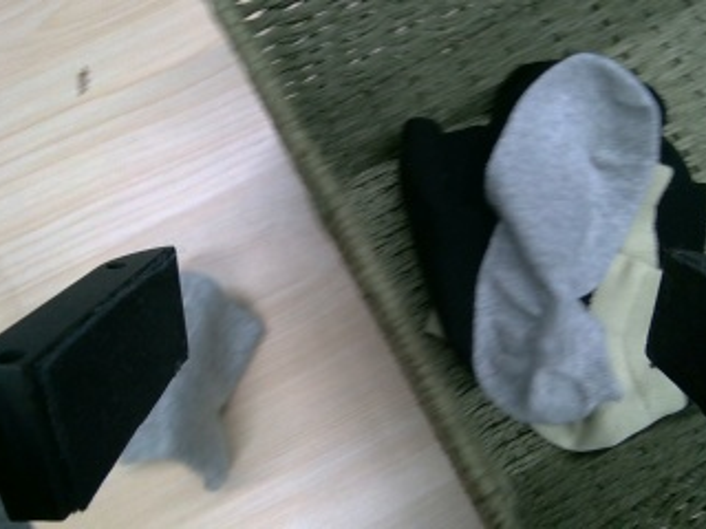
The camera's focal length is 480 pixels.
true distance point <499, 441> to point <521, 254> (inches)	3.9
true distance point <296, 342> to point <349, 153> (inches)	4.0
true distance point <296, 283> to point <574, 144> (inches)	5.9
